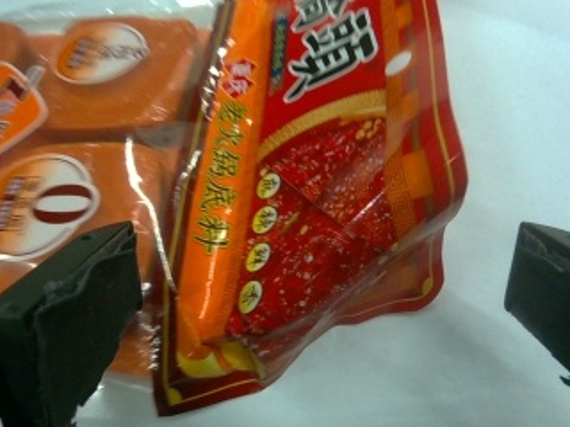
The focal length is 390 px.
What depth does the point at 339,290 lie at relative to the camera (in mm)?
94

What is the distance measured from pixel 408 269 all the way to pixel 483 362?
0.038m

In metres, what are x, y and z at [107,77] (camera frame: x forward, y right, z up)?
(0.140, -0.064, 0.049)

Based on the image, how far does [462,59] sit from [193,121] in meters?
0.119

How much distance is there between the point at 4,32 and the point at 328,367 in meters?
0.185

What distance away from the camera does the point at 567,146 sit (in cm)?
14.4

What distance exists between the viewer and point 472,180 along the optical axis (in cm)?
14.0

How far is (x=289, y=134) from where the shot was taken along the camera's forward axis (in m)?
0.120

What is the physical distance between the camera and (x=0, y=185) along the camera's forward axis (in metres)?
0.119

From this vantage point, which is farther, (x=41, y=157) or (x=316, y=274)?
(x=41, y=157)

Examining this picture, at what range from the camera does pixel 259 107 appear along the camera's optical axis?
13.4 centimetres

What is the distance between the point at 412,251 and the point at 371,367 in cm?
4.0

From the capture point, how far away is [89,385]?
0.226ft

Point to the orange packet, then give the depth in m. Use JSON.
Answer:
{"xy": [25, 134], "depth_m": 0.128}

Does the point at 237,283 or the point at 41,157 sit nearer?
the point at 237,283

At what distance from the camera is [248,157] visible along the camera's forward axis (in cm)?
12.4

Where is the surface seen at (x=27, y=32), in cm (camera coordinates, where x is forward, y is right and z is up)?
(16.0, -10.7, 7.5)
